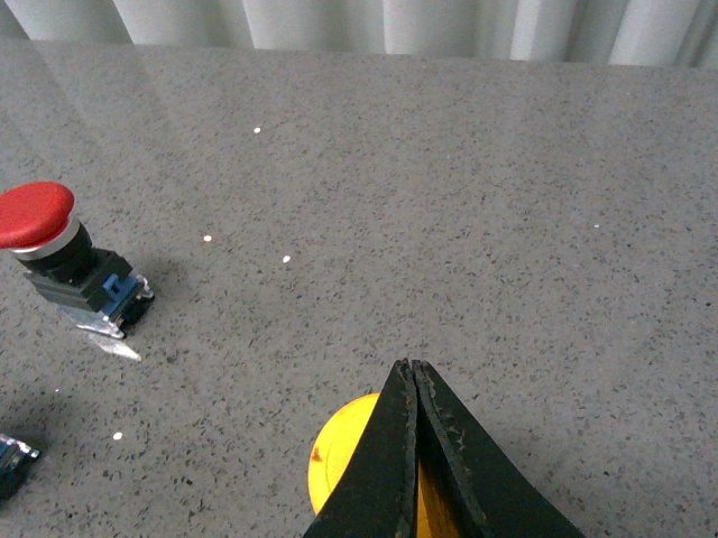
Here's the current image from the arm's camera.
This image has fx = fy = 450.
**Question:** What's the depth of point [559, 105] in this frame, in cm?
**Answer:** 32.6 centimetres.

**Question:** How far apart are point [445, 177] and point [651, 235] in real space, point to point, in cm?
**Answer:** 12.0 centimetres.

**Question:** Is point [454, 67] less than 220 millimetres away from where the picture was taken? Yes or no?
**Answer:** No.

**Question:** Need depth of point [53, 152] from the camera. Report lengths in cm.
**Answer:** 36.5 centimetres.

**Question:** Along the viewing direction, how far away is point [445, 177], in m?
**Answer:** 0.288 metres.

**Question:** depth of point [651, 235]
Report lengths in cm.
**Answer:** 23.8 centimetres.

